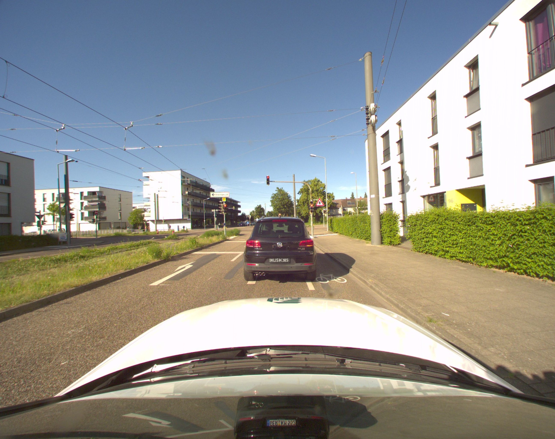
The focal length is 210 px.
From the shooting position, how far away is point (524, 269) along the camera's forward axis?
15.1 feet

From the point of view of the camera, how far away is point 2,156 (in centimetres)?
1966

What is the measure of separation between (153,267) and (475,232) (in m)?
9.79

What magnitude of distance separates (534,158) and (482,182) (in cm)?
180

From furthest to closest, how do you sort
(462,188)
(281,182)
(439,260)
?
(281,182)
(462,188)
(439,260)

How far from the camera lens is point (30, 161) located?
21855 millimetres

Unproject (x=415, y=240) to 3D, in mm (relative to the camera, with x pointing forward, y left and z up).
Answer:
(8314, -5359, -890)

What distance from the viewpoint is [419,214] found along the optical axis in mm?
7762

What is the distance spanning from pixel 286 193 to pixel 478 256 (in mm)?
62210

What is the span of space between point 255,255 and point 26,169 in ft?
103

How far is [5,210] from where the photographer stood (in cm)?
1983

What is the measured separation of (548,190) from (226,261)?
11.5 metres

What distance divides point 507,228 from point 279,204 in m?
62.3

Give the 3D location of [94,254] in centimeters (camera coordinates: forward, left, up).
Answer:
(1070, 961, -185)

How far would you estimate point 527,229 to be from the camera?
4.44 meters

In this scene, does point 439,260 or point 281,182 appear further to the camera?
point 281,182

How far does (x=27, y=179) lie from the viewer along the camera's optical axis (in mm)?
21543

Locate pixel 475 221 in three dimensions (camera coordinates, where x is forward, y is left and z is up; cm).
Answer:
(562, -526, -10)

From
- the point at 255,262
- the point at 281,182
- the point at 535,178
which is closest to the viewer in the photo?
the point at 255,262

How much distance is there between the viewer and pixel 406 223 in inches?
334

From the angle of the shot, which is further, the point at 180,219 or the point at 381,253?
the point at 180,219

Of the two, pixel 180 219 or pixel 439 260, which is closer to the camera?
pixel 439 260

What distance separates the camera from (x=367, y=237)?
12779mm
